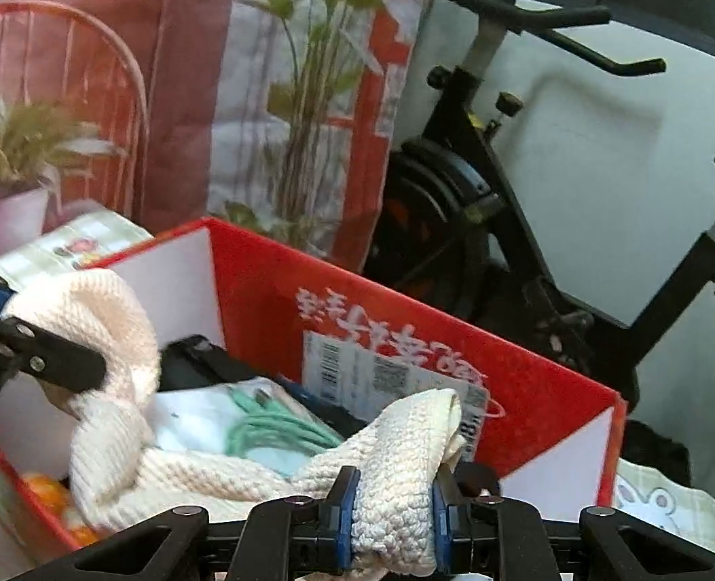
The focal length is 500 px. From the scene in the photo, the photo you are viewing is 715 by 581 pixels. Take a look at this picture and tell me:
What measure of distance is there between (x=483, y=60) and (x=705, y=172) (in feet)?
1.774

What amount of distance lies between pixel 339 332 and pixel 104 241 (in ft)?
1.336

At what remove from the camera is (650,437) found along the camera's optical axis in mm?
1044

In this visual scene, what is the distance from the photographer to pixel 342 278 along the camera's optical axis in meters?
0.320

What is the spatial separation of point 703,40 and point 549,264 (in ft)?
2.358

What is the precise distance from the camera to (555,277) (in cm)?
120.5

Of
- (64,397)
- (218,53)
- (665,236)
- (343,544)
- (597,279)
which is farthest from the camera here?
(597,279)

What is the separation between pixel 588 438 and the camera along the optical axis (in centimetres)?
24.7

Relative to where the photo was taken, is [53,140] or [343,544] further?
[53,140]

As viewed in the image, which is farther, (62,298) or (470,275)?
(470,275)

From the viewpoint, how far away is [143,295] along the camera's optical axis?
0.321 metres

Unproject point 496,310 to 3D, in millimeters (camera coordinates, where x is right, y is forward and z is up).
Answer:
(303, 1088, -41)

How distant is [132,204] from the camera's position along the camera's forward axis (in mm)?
697

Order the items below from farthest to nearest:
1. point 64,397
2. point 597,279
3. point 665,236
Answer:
point 597,279 > point 665,236 > point 64,397

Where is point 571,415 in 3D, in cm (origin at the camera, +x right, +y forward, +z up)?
(12.3, 26.7, -7.0)

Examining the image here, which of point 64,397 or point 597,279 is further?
point 597,279

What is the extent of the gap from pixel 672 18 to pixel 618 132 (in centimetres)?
37.5

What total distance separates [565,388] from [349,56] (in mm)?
749

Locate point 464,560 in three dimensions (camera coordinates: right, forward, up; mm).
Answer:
(20, 84, -50)

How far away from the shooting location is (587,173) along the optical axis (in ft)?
3.612

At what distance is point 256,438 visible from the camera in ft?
0.853

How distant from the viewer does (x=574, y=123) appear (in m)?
1.098

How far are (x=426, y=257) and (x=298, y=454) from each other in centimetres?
88.2
